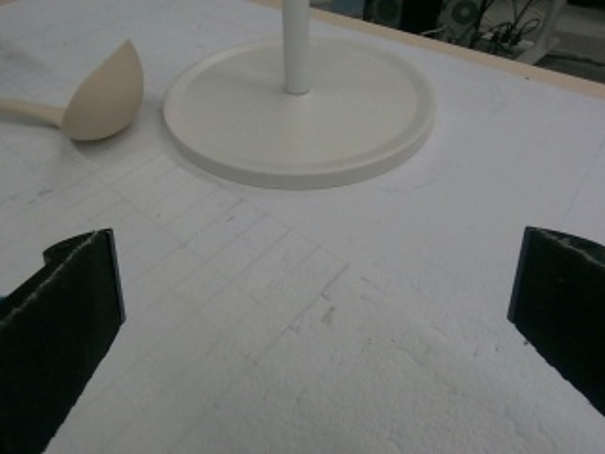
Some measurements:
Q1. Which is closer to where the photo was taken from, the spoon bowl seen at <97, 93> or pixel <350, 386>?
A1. Pixel <350, 386>, I think.

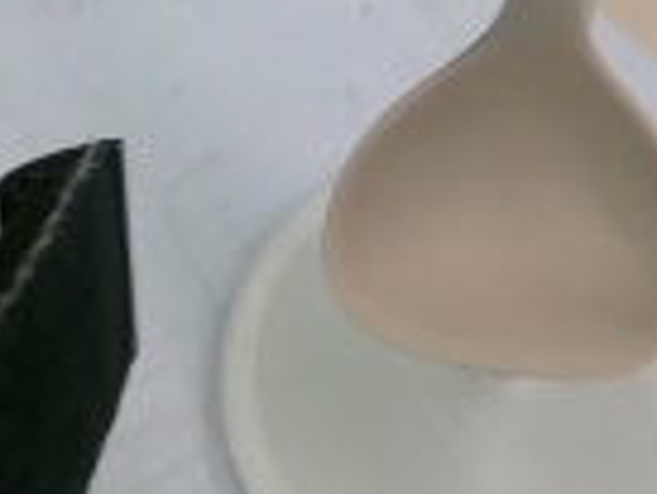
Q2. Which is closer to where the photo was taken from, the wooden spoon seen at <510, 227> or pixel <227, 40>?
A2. The wooden spoon seen at <510, 227>, I think.

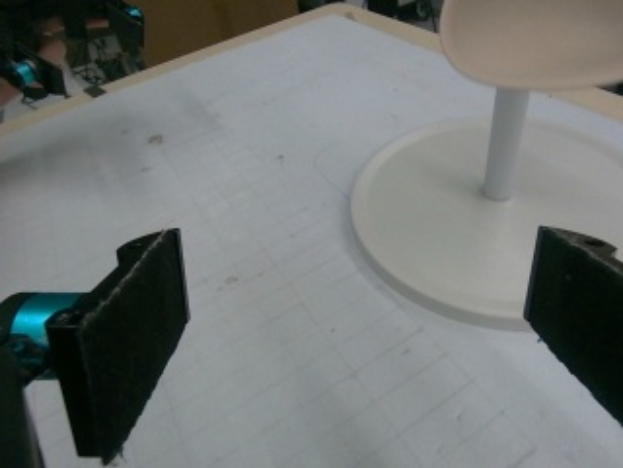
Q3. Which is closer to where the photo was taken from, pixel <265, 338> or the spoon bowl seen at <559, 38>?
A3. The spoon bowl seen at <559, 38>, I think.

